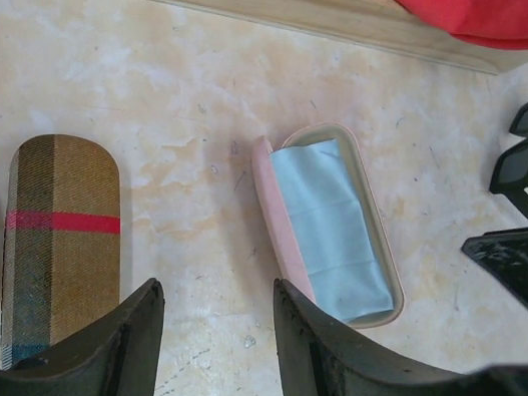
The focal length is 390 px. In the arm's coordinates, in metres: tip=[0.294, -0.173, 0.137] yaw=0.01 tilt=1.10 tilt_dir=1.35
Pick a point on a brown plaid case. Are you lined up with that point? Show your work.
Brown plaid case: at (61, 278)
Where the gripper would land if lowered vertically: (146, 298)
Gap right in the image: about -0.054 m
Gap up in the image: about 0.009 m
Image right, in the arm's axes = (cos(yaw), sin(yaw)) = (cos(0.01), sin(0.01)) = (1.000, 0.010)
Image up, in the arm's axes = (-sin(yaw), cos(yaw)) = (-0.010, 1.000)
Move = gap right * image right + gap up * image up = -0.054 * (1.000, 0.010) + 0.009 * (-0.010, 1.000) = (-0.054, 0.008) m
Goal = tip + move = (0.294, -0.173) + (-0.054, 0.008) = (0.240, -0.165) m
Distance to move = sqrt((-0.054)^2 + 0.008^2) = 0.055 m
Lined up (within 0.02 m)? 0.055 >= 0.02, so no
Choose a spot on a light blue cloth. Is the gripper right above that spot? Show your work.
Light blue cloth: at (322, 201)
Where the gripper would land if lowered vertically: (146, 298)
Gap right in the image: about 0.128 m
Gap up in the image: about 0.075 m
Image right, in the arm's axes = (cos(yaw), sin(yaw)) = (cos(0.01), sin(0.01)) = (1.000, 0.010)
Image up, in the arm's axes = (-sin(yaw), cos(yaw)) = (-0.010, 1.000)
Move = gap right * image right + gap up * image up = 0.128 * (1.000, 0.010) + 0.075 * (-0.010, 1.000) = (0.127, 0.076) m
Goal = tip + move = (0.294, -0.173) + (0.127, 0.076) = (0.421, -0.097) m
Distance to move = sqrt(0.127^2 + 0.076^2) = 0.148 m
Lined up (within 0.02 m)? 0.148 >= 0.02, so no
